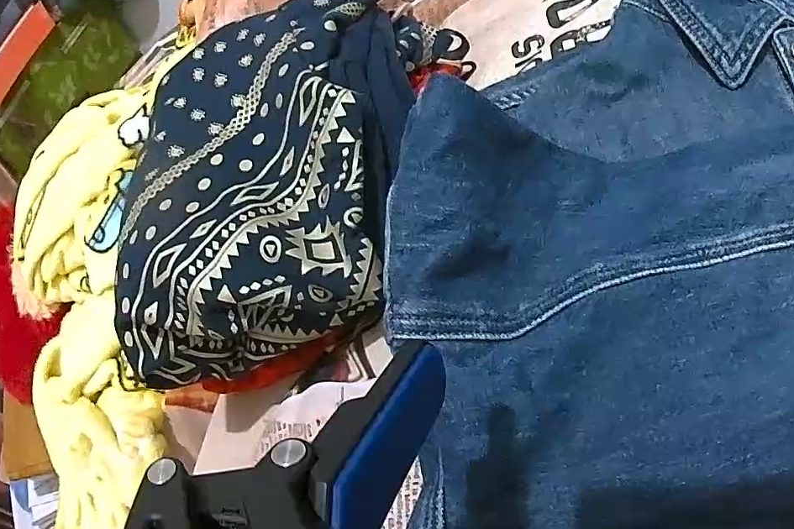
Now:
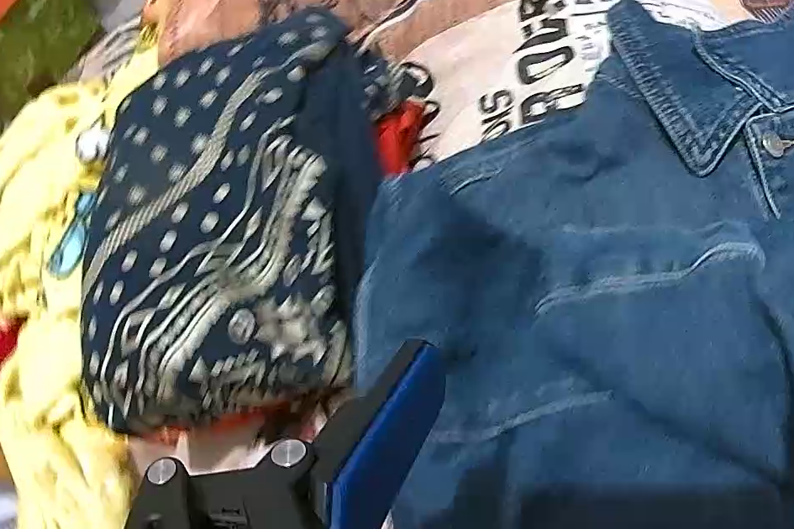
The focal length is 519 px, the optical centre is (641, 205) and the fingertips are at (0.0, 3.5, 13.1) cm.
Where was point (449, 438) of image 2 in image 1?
[477, 339]
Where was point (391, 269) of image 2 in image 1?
[419, 167]
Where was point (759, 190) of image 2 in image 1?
[792, 98]
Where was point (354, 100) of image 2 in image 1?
[388, 50]
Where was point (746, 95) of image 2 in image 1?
[771, 10]
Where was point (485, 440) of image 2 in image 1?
[514, 337]
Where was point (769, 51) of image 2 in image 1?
out of view
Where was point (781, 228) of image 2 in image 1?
out of view
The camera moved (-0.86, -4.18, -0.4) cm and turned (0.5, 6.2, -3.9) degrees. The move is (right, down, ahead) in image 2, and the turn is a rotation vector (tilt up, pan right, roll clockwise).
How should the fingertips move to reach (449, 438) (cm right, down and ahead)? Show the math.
In image 1: (477, 339)
Lens distortion: too large to triangulate
Depth ≈ 17.0 cm
Right of the camera ≈ -7.2 cm
Down from the camera ≈ 8.7 cm
Offset = (right, down, depth) - fingertips = (-7.2, 8.7, 17.0) - (0.0, 3.5, 13.1) = (-7.2, 5.2, 3.9) cm
Between the fingers? no
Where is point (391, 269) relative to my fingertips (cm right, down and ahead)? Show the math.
In image 1: (419, 167)
Lens distortion: too large to triangulate
Depth ≈ 17.6 cm
Right of the camera ≈ -9.3 cm
Down from the camera ≈ 2.4 cm
Offset = (right, down, depth) - fingertips = (-9.3, 2.4, 17.6) - (0.0, 3.5, 13.1) = (-9.3, -1.1, 4.5) cm
Between the fingers? no
